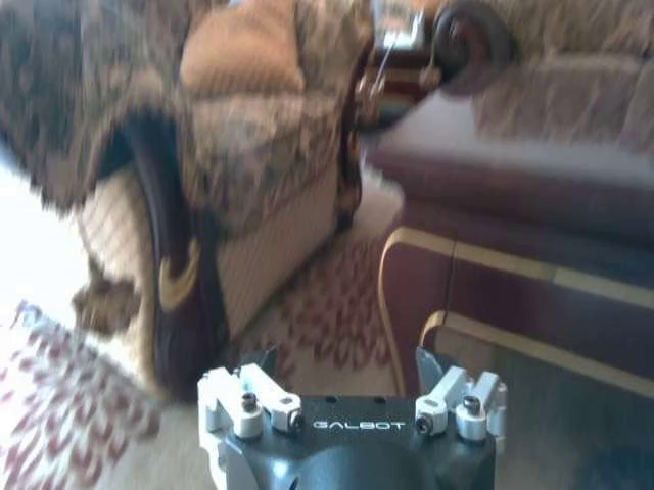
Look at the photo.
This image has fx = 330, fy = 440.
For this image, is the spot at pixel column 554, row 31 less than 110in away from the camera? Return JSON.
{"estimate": true}
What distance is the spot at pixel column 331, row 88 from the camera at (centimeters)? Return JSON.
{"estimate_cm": 108.9}
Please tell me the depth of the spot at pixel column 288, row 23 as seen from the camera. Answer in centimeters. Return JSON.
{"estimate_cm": 111.9}
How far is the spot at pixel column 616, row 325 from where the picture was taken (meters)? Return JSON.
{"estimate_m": 0.398}
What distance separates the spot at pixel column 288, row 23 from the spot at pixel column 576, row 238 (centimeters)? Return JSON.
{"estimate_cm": 102.2}
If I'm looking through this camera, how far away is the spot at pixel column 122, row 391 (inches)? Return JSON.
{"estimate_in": 31.2}
